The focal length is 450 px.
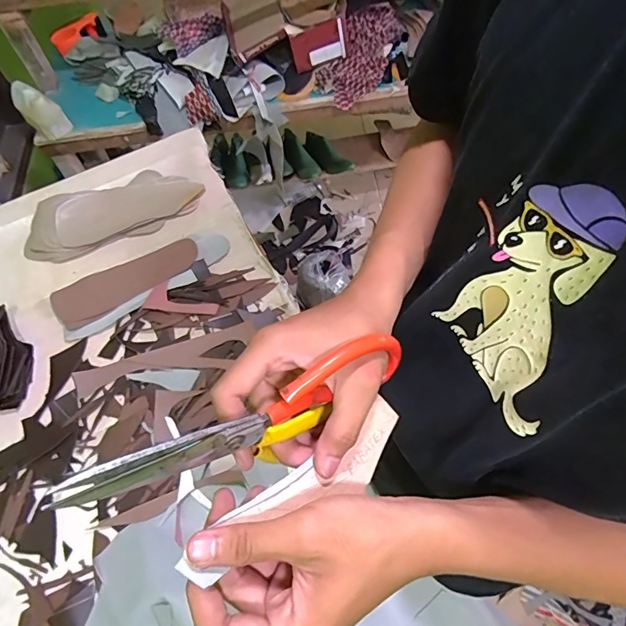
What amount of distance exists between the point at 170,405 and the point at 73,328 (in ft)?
0.717

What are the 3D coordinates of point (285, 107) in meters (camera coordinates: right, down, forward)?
(-0.068, -0.506, 1.104)

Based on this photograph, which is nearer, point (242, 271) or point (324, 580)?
point (324, 580)

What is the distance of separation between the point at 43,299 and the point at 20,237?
148 mm

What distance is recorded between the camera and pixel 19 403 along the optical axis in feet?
2.189

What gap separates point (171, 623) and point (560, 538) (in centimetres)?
44.1

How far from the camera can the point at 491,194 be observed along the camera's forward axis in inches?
9.83

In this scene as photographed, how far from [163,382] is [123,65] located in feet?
2.929

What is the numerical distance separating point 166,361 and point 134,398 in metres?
0.070

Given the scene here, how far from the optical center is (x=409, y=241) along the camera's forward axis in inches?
13.70

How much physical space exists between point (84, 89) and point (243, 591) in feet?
4.220

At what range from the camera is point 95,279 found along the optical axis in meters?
0.762

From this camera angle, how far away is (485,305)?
28.1cm

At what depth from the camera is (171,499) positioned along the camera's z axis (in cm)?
59.5

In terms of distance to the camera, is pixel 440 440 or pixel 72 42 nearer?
pixel 440 440

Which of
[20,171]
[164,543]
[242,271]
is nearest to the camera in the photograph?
[164,543]

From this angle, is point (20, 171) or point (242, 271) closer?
point (242, 271)

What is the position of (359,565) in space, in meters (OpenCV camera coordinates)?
(0.024, 0.128, 0.227)

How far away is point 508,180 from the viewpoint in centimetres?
23.6

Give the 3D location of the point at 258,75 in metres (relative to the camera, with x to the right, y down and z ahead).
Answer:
(-0.134, -0.586, 1.105)

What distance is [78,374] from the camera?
68.0cm

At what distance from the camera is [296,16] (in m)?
1.125

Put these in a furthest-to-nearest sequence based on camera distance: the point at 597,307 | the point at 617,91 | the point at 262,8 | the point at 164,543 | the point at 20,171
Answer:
the point at 20,171, the point at 262,8, the point at 164,543, the point at 597,307, the point at 617,91
